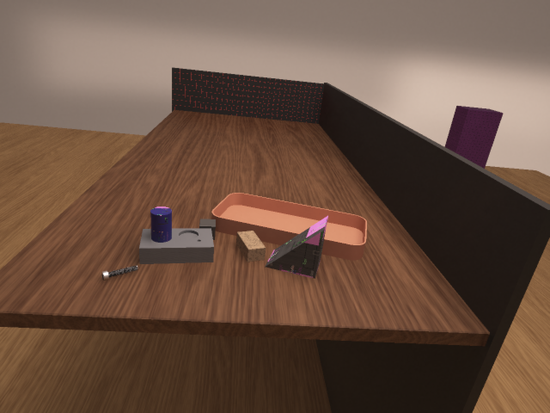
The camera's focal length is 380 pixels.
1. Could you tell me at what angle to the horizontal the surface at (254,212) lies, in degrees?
~2 deg.
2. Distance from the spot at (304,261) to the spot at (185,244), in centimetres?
~23 cm.
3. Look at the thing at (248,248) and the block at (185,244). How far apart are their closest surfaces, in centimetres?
~5 cm.
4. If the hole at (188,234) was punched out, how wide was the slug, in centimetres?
~4 cm.
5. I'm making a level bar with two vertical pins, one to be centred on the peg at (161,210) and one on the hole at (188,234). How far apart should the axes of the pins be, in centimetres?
~5 cm.
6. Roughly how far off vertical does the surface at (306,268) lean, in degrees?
~0 deg.
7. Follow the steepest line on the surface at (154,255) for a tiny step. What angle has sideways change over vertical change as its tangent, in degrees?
~0 deg.
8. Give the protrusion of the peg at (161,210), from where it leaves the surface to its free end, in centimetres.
~6 cm.
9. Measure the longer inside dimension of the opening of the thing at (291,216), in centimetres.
~34 cm.
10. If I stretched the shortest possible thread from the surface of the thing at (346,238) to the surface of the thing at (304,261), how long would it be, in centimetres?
~3 cm.
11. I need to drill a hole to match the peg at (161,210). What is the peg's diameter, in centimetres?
~4 cm.
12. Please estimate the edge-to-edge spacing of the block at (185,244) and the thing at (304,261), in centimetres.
~10 cm.
